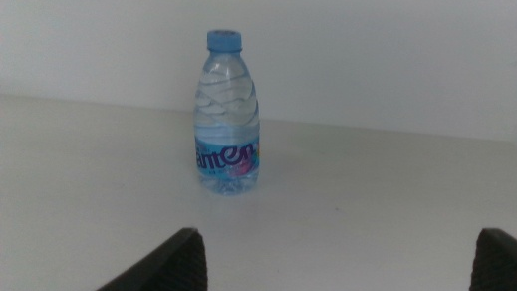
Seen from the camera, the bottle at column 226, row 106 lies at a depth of 442 mm.
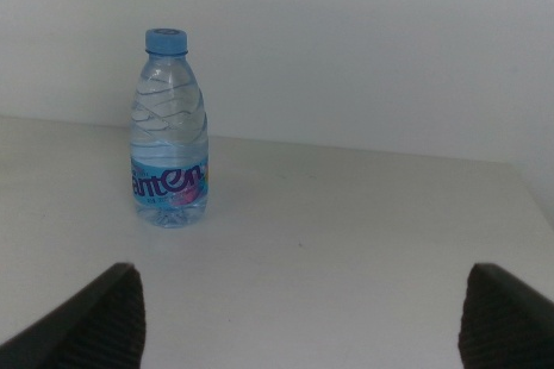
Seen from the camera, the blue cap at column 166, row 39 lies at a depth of 428 mm.
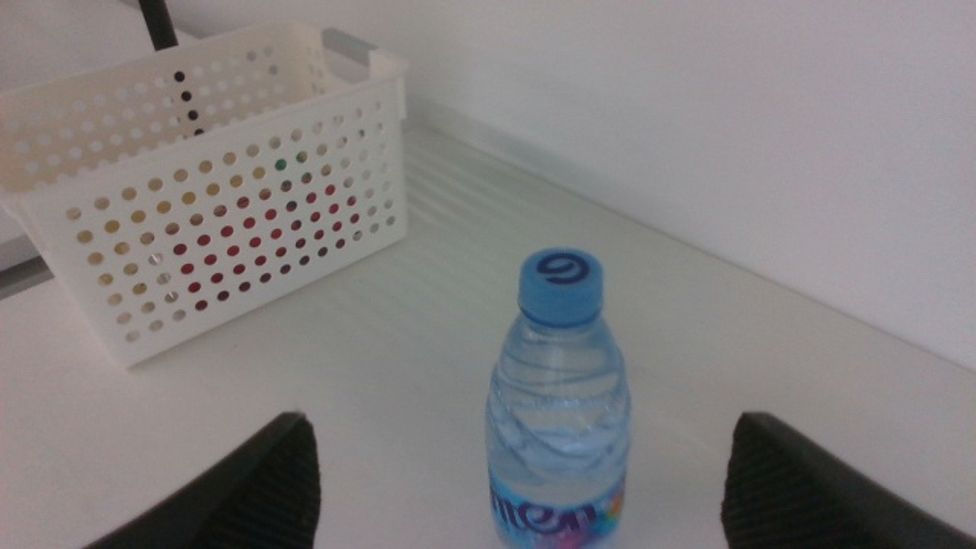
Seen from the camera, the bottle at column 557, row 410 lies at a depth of 272 mm.
